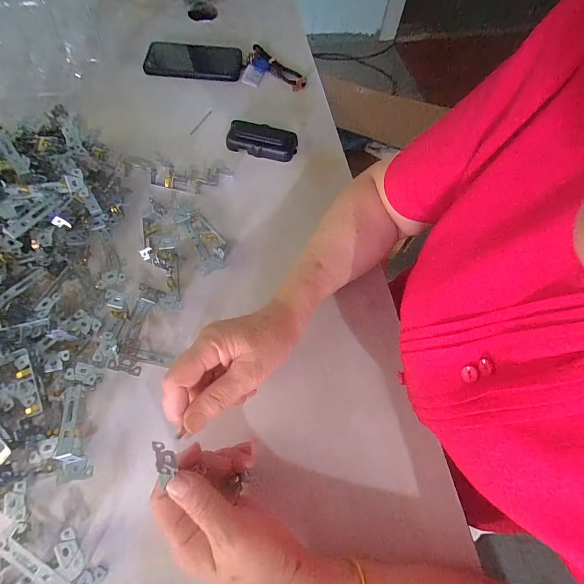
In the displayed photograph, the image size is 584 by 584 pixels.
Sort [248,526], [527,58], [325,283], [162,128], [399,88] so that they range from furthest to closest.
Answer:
1. [399,88]
2. [162,128]
3. [325,283]
4. [248,526]
5. [527,58]

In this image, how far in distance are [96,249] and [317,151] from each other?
36.4 cm

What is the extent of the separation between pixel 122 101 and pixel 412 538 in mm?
751

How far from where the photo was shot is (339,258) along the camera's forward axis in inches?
13.76

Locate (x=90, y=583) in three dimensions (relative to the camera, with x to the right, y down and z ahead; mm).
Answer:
(-185, 267, 292)

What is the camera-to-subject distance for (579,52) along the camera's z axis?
176 mm

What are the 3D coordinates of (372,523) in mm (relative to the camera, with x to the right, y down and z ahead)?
(80, 230, 316)

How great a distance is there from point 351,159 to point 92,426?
0.993 metres

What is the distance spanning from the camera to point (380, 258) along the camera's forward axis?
0.406m

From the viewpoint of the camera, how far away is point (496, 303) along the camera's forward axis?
0.739ft

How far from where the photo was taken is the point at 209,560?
0.761 ft

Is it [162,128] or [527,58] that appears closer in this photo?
[527,58]

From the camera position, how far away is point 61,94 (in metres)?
0.506

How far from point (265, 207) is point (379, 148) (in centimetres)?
73.9

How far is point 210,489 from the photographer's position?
251 millimetres

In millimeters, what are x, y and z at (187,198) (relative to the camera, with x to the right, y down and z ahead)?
(-151, -135, 460)

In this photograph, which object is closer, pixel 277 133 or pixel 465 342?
pixel 465 342

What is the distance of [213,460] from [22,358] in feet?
0.801

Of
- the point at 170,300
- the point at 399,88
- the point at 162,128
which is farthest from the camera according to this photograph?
the point at 399,88

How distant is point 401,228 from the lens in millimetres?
395

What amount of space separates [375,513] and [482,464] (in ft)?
0.477

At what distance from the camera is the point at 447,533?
31.4 centimetres

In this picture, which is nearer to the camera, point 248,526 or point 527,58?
point 527,58
